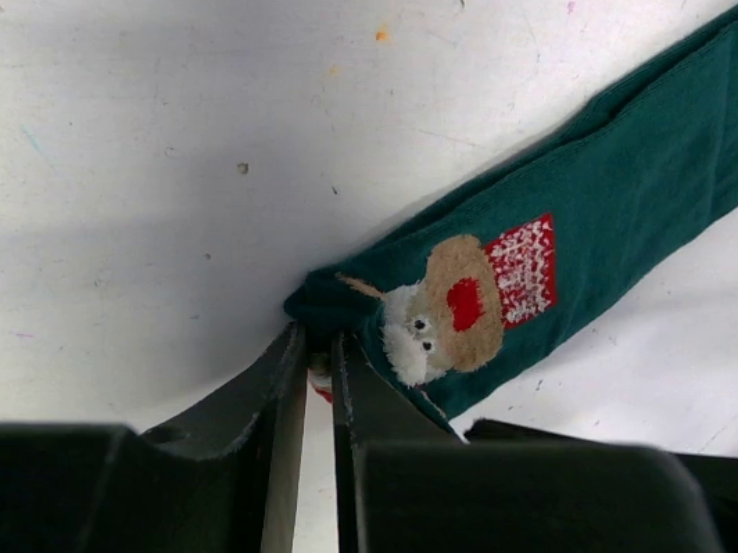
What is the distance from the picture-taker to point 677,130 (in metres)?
0.181

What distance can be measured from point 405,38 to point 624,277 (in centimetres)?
13.1

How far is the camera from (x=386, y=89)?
130mm

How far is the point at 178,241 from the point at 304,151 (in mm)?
36

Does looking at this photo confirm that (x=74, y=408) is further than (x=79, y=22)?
Yes

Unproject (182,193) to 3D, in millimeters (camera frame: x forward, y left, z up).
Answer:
(117, 41, 18)

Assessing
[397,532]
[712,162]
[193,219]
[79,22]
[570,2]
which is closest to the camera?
[397,532]

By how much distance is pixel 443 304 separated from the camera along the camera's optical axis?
16.3cm

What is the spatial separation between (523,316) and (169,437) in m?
0.136

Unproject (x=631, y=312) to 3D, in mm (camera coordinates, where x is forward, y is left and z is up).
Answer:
(248, -117, -16)

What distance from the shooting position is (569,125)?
167mm

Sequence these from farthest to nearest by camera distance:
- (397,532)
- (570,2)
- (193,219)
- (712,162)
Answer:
(712,162)
(570,2)
(193,219)
(397,532)

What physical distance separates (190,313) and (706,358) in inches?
12.04

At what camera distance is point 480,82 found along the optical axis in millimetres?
143

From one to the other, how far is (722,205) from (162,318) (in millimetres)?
215

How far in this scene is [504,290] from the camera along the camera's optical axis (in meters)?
0.173

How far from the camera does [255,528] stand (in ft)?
0.278

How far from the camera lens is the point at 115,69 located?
99mm

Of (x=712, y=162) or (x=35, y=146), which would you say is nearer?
(x=35, y=146)

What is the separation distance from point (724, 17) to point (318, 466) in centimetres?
19.9

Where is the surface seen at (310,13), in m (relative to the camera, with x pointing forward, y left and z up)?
(0.111, 0.012, 0.055)

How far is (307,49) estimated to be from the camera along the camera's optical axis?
0.115 m

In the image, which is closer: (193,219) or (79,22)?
(79,22)
